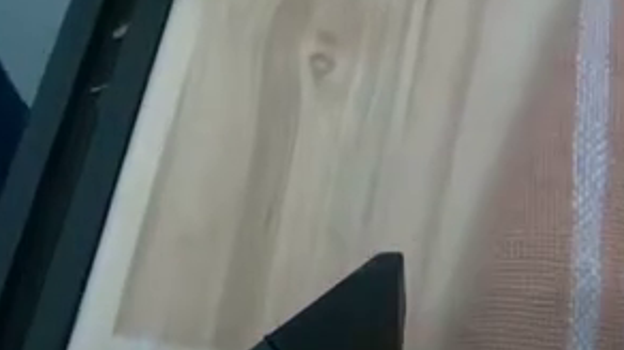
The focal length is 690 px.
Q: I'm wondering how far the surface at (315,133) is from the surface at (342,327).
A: ~0.070 m
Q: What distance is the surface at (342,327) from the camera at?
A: ~0.079 m
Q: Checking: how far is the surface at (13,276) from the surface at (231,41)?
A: ~0.061 m
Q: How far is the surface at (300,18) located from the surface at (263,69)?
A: ~0.014 m
